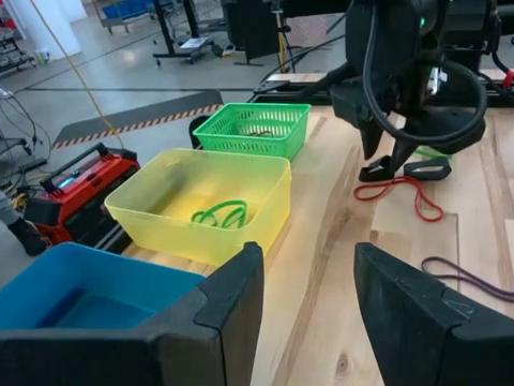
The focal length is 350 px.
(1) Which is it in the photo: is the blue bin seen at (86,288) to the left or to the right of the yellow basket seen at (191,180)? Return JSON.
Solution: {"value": "left"}
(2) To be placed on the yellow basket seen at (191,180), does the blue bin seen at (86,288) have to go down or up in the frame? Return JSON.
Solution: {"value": "up"}
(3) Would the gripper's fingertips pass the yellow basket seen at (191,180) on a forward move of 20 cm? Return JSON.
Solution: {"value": false}
